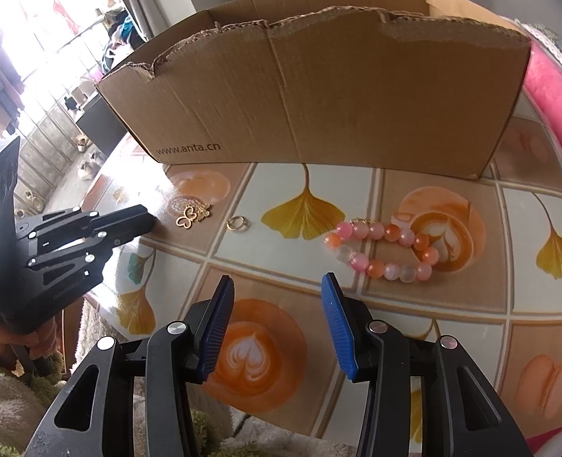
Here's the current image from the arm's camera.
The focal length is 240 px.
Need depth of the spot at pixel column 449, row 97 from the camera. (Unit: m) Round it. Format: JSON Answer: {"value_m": 0.09}
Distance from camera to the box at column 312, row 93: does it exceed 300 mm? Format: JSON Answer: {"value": false}
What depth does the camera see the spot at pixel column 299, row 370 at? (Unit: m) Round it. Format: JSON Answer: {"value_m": 0.11}
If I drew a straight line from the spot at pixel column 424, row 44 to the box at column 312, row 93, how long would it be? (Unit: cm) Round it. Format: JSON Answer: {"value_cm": 7}
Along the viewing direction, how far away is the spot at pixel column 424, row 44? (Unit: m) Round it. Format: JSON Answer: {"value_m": 0.07}
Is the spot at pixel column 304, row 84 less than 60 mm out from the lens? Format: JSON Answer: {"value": false}
